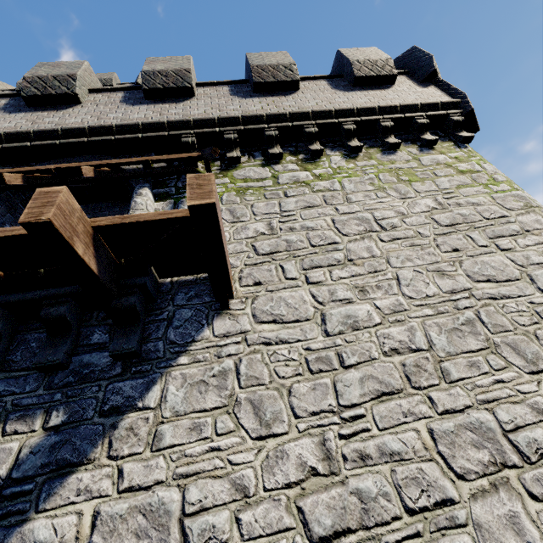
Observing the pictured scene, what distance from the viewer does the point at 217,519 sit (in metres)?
2.58

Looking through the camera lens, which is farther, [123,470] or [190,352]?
[190,352]

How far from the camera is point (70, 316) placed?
11.8 feet

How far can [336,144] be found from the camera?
6.98 metres

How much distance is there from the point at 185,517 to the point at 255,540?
0.70 metres

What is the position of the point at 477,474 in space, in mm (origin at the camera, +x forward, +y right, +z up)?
(2805, 2125, -2099)

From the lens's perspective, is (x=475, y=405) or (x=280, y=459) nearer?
(x=280, y=459)

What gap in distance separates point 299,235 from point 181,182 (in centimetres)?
295

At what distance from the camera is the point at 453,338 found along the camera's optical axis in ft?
12.2

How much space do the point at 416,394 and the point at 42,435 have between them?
14.1ft

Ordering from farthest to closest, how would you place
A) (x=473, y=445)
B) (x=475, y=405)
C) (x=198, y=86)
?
(x=198, y=86)
(x=475, y=405)
(x=473, y=445)

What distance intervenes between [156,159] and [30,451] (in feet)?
16.4

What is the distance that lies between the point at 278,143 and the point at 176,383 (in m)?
5.80

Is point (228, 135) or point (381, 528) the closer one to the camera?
point (381, 528)

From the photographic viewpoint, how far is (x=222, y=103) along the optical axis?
7344 millimetres

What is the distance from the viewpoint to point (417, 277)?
4363mm

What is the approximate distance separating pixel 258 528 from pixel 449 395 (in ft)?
8.36

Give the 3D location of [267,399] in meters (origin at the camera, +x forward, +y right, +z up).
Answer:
(3.24, -0.05, -1.52)

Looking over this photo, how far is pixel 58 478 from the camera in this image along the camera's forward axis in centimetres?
277

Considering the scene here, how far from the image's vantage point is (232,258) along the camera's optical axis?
4598mm

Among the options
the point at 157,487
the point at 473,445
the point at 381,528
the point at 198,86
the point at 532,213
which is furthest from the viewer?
the point at 198,86

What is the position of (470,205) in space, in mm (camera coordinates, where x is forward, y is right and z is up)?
(5488, 4022, 1329)

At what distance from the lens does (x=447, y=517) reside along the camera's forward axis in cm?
260
